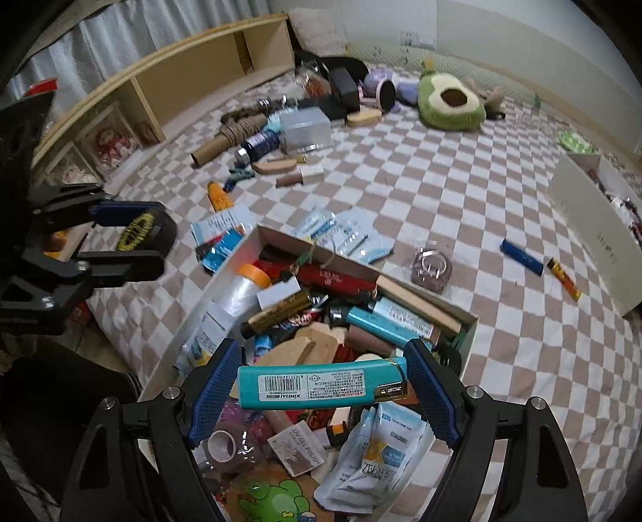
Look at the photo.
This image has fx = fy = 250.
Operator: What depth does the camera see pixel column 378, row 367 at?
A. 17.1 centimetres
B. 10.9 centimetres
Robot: B
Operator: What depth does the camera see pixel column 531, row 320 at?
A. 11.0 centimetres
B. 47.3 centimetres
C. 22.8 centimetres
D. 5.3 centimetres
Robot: C
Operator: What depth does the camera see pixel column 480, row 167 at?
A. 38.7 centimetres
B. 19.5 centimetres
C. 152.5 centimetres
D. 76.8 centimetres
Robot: A
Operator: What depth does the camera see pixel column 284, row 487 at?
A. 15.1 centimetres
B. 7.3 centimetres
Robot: A
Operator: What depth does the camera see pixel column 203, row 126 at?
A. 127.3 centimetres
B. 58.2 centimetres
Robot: B
